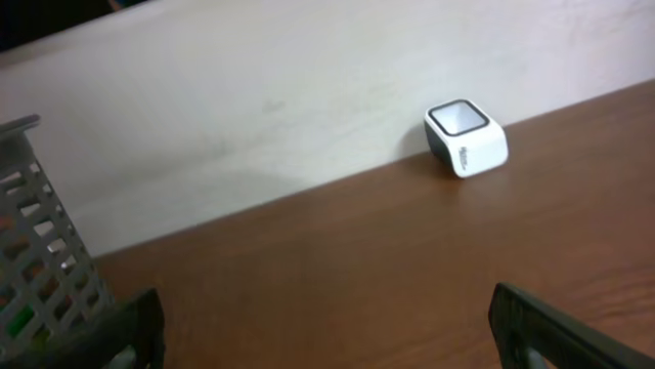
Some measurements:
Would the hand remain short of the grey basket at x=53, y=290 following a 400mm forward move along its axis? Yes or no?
No
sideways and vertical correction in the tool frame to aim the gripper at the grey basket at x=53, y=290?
It's 25.1cm left and 14.6cm down in the gripper's frame.
